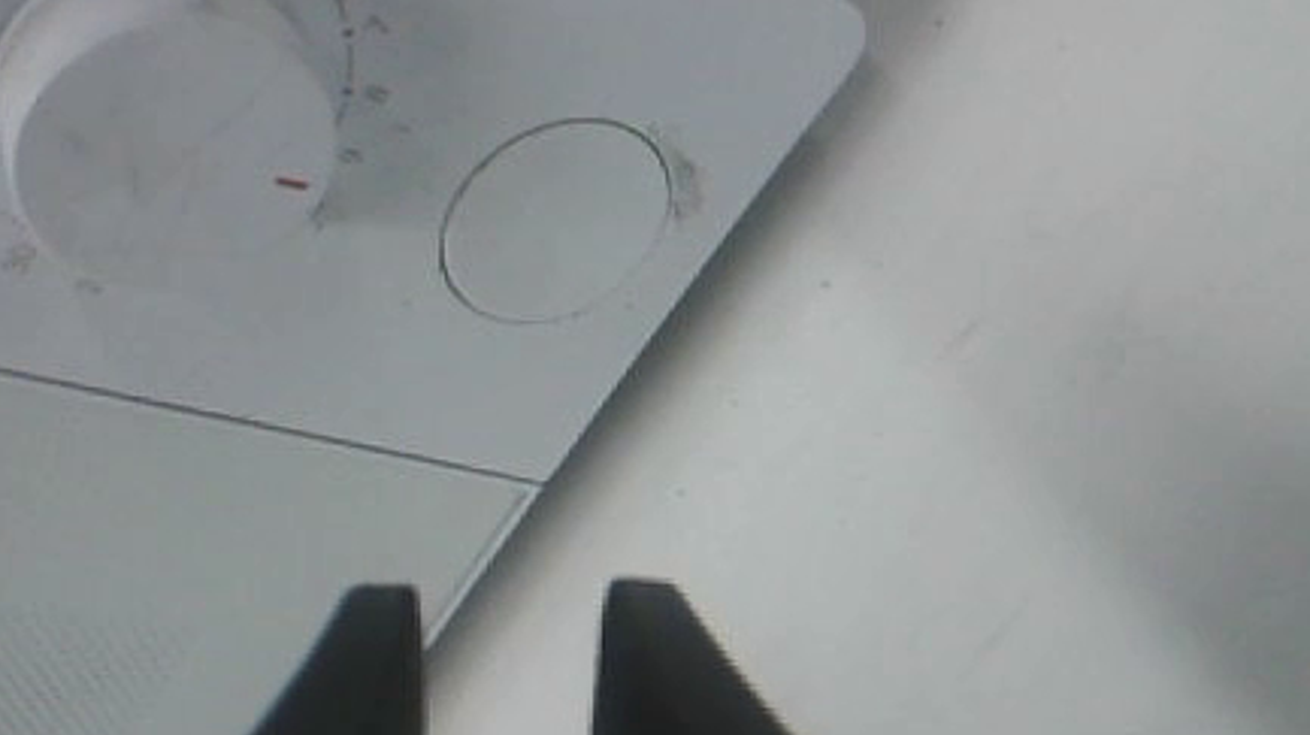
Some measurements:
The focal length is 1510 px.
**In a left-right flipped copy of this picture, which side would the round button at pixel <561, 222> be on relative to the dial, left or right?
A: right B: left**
B

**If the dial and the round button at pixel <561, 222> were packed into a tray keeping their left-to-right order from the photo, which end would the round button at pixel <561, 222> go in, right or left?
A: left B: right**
B

